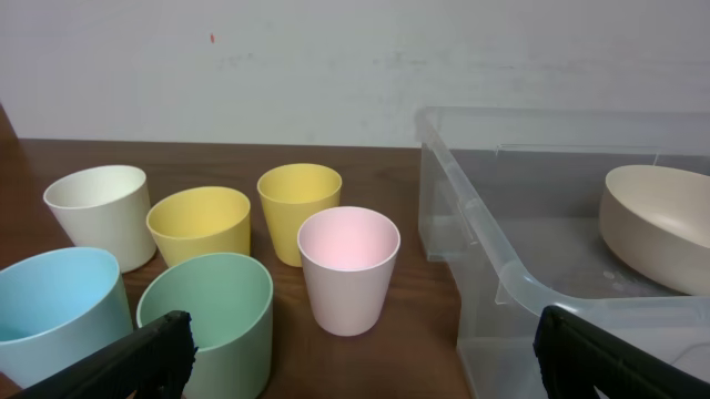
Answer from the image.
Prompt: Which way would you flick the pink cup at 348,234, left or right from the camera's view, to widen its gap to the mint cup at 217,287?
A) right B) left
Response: A

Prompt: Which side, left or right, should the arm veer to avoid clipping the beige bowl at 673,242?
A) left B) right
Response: A

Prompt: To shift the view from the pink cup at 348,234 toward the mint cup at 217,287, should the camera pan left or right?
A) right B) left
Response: B

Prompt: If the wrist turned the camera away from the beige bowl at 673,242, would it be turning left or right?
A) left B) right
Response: A

